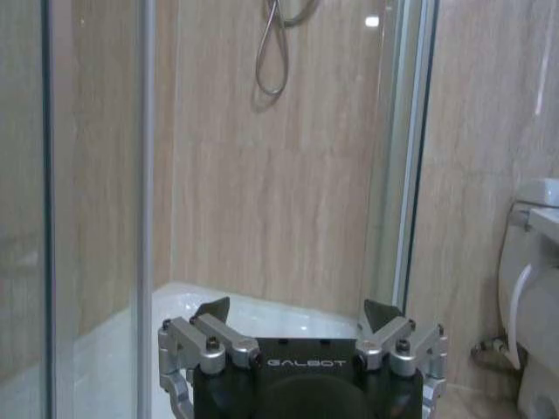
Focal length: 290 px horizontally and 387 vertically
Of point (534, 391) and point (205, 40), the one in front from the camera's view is point (534, 391).
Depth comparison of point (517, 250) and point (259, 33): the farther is point (259, 33).
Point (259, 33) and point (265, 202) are 19 in apart.
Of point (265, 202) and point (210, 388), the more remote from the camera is point (265, 202).
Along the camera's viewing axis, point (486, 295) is 40 in out.
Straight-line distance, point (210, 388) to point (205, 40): 46 in.
